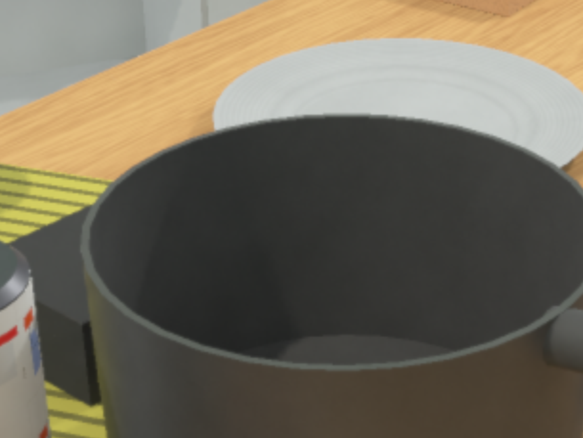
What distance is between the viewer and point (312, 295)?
742mm

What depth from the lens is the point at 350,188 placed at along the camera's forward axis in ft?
2.353

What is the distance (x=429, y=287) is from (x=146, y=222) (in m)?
0.138

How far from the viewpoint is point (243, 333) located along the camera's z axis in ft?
2.424

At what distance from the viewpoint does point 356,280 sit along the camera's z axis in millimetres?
738

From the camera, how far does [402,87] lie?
3.281 feet

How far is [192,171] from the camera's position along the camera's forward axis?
0.688m

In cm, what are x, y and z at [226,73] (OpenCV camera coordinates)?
(-4.1, -9.2, 103.3)

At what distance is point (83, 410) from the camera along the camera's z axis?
71.2 cm

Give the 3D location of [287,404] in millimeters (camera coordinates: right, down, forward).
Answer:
(-1, 62, 539)

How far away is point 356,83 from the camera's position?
1.004 m

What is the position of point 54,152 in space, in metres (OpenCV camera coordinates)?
(-0.136, -0.038, 0.938)

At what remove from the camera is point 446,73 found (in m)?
1.007
